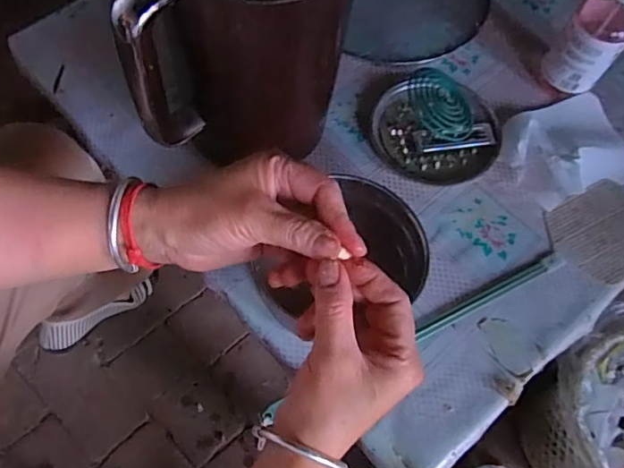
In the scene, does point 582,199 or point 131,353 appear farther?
point 131,353

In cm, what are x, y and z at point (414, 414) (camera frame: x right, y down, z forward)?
(9.3, 16.7, 47.1)

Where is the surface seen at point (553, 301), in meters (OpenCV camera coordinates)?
(0.239, 0.071, 0.543)

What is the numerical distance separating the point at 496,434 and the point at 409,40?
617 mm

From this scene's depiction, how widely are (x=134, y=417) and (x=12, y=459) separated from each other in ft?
0.674

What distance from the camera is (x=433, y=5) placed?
0.725 meters

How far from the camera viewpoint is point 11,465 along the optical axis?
30.10 inches

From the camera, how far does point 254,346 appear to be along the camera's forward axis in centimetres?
91.1

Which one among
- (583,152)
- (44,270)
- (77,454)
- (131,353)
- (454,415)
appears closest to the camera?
(44,270)

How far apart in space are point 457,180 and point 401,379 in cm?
35.4

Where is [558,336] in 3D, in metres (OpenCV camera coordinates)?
(0.238, 0.103, 0.525)

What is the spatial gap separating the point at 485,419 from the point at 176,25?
43.7cm

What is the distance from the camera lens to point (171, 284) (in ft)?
3.073

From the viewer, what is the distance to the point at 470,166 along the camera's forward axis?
0.613 metres

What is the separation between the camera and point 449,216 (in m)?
0.587

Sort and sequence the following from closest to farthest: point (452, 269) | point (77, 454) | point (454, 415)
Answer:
point (454, 415) < point (452, 269) < point (77, 454)

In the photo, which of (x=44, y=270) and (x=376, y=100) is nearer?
(x=44, y=270)

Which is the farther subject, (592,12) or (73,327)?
(73,327)

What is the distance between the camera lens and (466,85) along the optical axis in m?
0.676

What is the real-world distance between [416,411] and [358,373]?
21.4cm

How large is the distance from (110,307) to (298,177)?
0.640m

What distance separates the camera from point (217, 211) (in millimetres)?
314

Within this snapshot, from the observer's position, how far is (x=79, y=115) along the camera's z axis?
2.007 feet
